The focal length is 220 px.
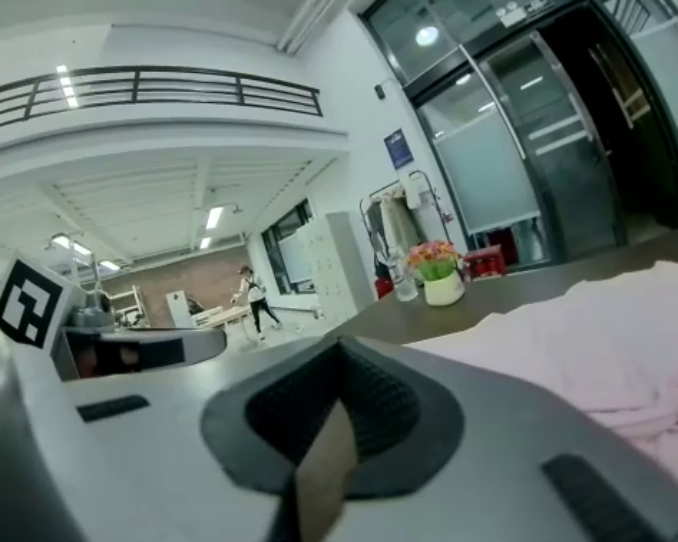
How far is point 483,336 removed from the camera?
0.375 metres

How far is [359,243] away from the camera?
338.0cm

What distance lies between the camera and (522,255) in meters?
2.065

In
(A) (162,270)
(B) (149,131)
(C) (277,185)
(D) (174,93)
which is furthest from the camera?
(A) (162,270)

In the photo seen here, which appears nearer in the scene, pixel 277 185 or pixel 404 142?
pixel 404 142

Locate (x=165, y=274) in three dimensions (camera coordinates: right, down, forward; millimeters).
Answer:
(-5154, 285, 5498)

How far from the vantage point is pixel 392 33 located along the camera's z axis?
6.392 feet

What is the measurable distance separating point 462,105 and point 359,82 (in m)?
1.445

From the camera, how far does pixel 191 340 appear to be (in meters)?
0.157

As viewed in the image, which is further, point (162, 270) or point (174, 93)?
point (162, 270)

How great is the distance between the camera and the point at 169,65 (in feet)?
4.905

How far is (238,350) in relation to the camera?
161.26 inches

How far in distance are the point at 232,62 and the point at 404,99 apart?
254.0 cm

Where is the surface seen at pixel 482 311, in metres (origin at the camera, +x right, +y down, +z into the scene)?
(0.347, 0.110, 0.478)

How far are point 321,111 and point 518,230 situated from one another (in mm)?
3334

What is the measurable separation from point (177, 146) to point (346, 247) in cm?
250.2

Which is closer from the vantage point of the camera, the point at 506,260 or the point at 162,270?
the point at 506,260

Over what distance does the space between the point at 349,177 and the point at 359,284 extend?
65.22 inches

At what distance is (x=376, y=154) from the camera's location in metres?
2.569

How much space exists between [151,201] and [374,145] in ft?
11.428

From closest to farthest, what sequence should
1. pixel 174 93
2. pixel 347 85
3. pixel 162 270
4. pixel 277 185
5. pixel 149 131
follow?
pixel 149 131, pixel 174 93, pixel 347 85, pixel 277 185, pixel 162 270

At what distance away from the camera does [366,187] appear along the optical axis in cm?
289.4

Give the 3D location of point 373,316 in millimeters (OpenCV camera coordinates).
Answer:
(118, 158, 750)
